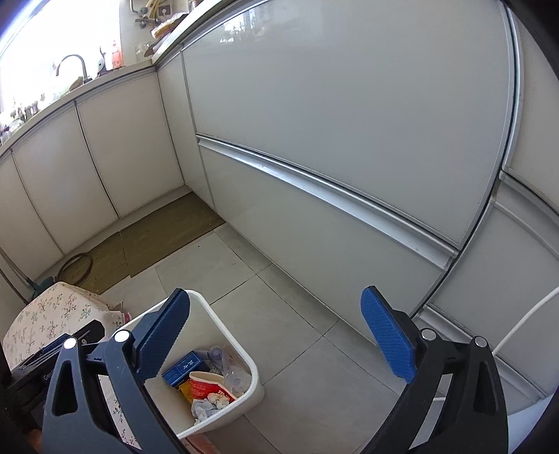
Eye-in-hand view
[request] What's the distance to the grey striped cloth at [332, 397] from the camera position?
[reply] I'd need a view that shows the grey striped cloth, and this one doesn't.
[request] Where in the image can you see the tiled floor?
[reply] [279, 307]
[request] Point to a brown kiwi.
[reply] I can't find the brown kiwi in this picture.
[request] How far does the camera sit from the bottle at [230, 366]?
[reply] Roughly 0.406 meters from the viewpoint.
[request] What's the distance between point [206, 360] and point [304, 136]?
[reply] roughly 0.516 meters
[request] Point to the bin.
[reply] [201, 331]
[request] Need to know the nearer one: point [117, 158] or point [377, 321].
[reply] The closer one is point [377, 321].
